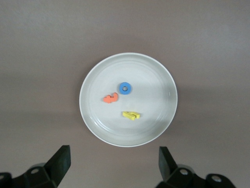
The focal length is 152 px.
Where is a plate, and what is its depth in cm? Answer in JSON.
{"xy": [148, 74], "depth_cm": 30.9}
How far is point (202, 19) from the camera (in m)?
0.30
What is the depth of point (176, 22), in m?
0.29
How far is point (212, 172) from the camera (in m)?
0.40
